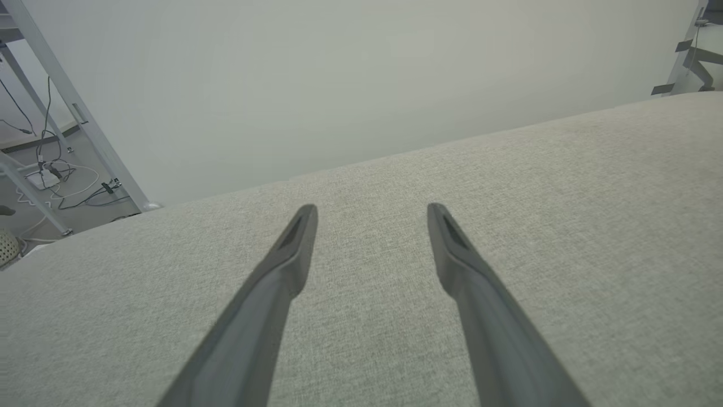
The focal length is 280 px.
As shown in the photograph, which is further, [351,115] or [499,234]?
[351,115]

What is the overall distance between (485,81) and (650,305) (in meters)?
0.486

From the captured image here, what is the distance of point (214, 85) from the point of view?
1.509 feet

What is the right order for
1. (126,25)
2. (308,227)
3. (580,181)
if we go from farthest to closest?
1. (126,25)
2. (580,181)
3. (308,227)

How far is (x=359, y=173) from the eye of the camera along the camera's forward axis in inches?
12.08

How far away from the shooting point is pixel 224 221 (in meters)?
0.259

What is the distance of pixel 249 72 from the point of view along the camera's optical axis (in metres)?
0.456

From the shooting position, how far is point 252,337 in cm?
6.2

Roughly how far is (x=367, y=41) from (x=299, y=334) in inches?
17.87

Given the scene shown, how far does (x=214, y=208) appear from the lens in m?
0.289

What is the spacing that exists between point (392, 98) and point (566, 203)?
1.230 ft

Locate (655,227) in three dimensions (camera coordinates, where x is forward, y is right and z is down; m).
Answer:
(0.174, 0.195, 0.023)

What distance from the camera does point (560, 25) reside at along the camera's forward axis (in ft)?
1.609

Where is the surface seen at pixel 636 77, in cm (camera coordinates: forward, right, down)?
(57.7, 60.3, -25.3)

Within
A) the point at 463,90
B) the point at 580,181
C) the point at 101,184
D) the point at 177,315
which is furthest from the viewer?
the point at 101,184

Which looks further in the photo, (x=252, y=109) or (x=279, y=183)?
(x=252, y=109)

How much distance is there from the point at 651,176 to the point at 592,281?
14.4 centimetres

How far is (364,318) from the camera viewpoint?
6.07 inches

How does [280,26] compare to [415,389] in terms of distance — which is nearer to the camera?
[415,389]

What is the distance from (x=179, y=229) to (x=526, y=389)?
0.975ft

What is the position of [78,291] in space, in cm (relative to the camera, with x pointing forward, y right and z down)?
(21.0, -22.9, 8.0)

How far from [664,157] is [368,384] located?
0.321m

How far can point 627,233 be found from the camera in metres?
0.174
